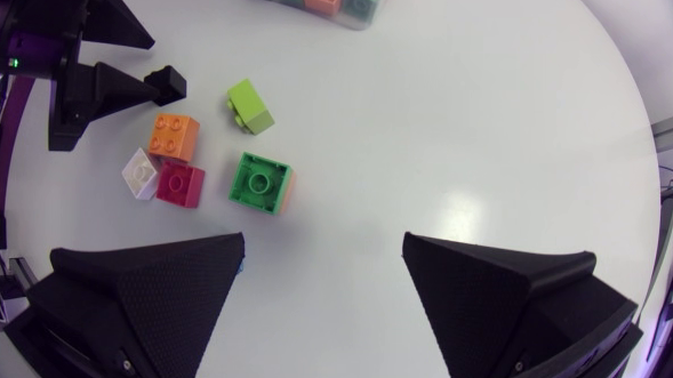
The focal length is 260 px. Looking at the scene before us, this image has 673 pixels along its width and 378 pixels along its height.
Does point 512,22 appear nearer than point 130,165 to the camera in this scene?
No

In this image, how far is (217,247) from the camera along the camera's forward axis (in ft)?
0.262

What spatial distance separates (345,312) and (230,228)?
0.368 ft

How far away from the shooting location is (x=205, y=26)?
20.6cm

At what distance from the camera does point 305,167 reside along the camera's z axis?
197mm

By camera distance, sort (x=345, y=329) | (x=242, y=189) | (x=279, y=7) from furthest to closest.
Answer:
(x=279, y=7), (x=345, y=329), (x=242, y=189)

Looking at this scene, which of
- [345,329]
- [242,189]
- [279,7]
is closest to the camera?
[242,189]

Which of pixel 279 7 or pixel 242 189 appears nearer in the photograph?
pixel 242 189

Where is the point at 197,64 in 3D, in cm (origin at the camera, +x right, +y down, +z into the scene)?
(-13.3, -11.8, 20.2)

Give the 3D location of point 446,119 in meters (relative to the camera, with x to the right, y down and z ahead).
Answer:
(0.095, -0.059, 0.204)

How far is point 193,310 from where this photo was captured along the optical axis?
0.206 ft

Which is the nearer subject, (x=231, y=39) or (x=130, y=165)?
(x=130, y=165)

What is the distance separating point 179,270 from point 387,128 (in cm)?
18.0

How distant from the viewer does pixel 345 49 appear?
0.678 ft

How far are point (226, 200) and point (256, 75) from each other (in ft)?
0.358

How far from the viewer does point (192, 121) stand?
0.542ft

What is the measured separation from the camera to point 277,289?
18.9 centimetres

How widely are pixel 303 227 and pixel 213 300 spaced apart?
0.394ft

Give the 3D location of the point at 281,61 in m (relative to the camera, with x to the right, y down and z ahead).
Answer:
(-0.047, -0.112, 0.204)

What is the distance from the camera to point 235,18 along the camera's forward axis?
20.7 centimetres

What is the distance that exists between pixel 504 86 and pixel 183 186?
0.309 metres

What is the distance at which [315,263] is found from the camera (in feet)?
0.629

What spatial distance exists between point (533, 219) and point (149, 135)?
378 millimetres
